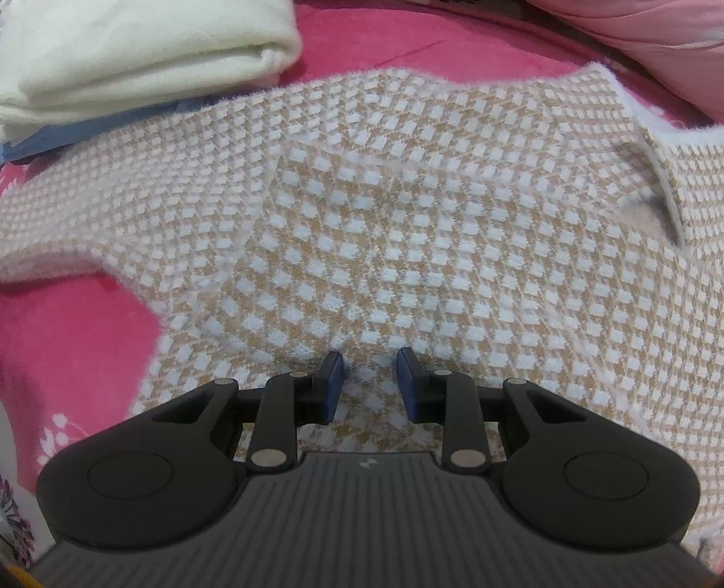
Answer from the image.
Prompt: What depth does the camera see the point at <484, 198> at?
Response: The camera is 16.5 centimetres from the point at <484, 198>.

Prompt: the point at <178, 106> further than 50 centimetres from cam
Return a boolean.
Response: false

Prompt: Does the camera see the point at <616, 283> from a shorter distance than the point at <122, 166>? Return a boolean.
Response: true

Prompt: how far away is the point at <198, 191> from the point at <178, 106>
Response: It's about 9.6 centimetres.

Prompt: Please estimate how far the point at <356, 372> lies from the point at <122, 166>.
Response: About 24.0 centimetres, straight-line.

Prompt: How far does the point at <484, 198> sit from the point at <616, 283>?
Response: Around 8.6 centimetres, point to point.

